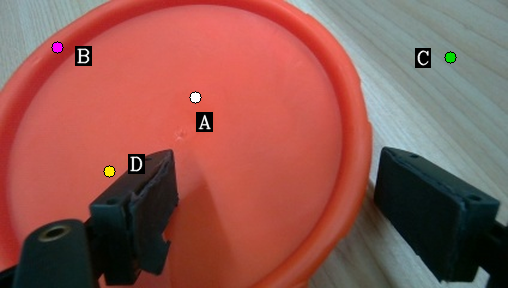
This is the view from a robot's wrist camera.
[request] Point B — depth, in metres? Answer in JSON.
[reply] {"answer_m": 0.122}
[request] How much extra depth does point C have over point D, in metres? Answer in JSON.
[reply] {"answer_m": 0.023}
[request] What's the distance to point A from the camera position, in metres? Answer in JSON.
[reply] {"answer_m": 0.120}
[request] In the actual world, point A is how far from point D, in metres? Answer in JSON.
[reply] {"answer_m": 0.047}
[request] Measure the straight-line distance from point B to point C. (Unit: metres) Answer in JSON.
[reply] {"answer_m": 0.187}
